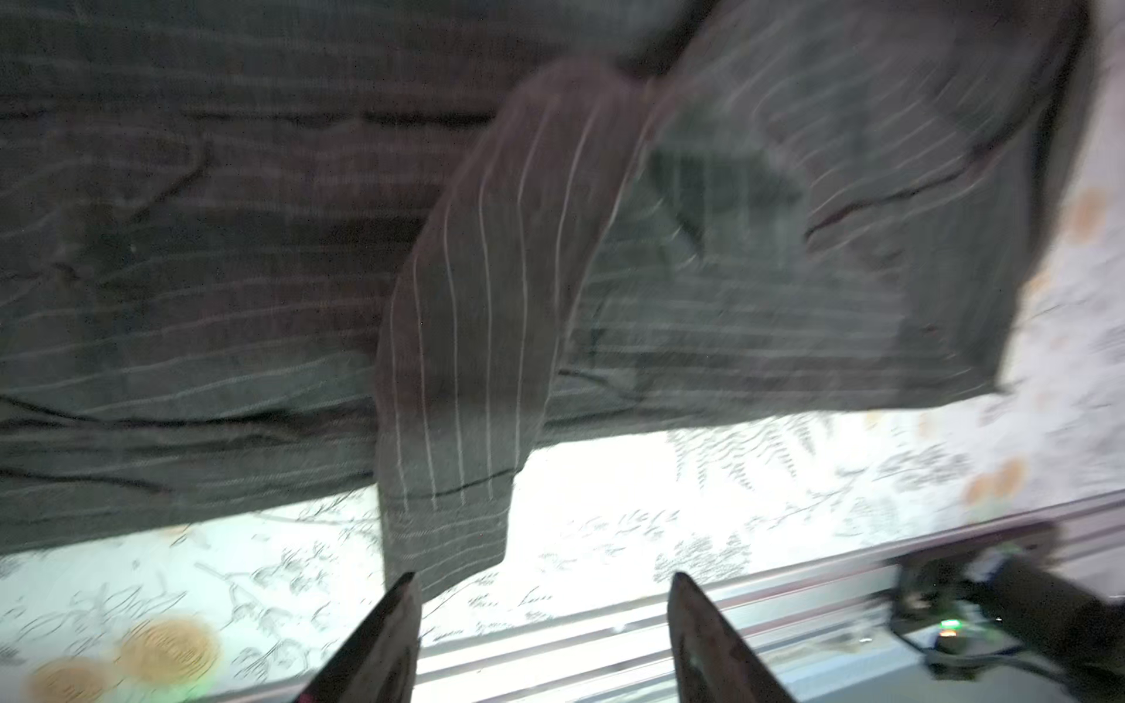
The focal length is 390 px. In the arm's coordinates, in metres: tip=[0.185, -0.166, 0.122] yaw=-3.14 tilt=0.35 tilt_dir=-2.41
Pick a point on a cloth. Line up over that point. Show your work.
Cloth: pixel (322, 203)
Where the gripper would land: (499, 463)
Gap right in the picture: about -0.061 m
Gap up in the picture: about 0.094 m
Picture right, in the arm's axes = (cos(yaw), sin(yaw)) = (cos(-3.14), sin(-3.14)) = (-1.000, -0.002)
Picture up, in the arm's axes = (-sin(yaw), cos(yaw)) = (0.002, -1.000)
Move = gap right * picture right + gap up * picture up = -0.061 * (-1.000, -0.002) + 0.094 * (0.002, -1.000) = (0.061, -0.094) m
New position = tip + move = (0.185, -0.166) + (0.061, -0.094) = (0.246, -0.260) m
Length of the move = sqrt(0.061^2 + (-0.094)^2) = 0.112 m
Lined up already (within 0.02 m)? 0.112 >= 0.02, so no
